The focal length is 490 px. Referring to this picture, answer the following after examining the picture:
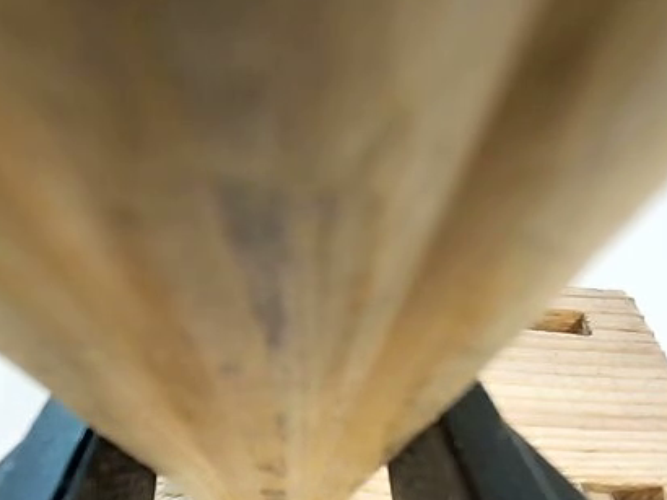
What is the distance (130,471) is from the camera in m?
0.07

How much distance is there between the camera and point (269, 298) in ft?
0.16

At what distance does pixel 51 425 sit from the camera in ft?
0.20

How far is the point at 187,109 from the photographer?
0.04 metres

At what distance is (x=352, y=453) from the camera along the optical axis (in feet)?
0.23

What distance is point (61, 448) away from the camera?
0.06 meters

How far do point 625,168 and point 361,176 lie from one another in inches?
0.92

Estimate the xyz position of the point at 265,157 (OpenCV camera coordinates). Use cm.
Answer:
(-0.5, -0.7, 4.0)

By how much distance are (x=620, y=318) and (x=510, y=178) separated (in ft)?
0.52

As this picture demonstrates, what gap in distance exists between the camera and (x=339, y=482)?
0.257 feet

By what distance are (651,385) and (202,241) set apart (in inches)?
6.67

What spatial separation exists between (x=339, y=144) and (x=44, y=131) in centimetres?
2.2

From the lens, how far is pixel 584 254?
0.174 feet

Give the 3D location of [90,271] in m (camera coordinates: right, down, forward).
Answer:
(-0.023, 0.002, 0.044)

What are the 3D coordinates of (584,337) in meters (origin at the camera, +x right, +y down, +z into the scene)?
(0.082, 0.029, 0.168)

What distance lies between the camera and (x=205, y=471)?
0.07 m
